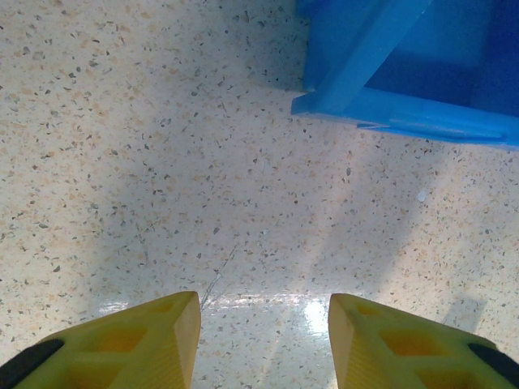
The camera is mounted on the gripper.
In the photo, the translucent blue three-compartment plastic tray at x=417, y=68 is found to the right of the gripper.
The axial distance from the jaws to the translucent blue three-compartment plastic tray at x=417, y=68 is 15.5 cm.
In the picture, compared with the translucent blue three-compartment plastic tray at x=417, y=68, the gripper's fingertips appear lower.
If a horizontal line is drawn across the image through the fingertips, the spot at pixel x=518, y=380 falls below it.
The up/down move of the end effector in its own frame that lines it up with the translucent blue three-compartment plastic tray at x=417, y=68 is 5.3 cm up.
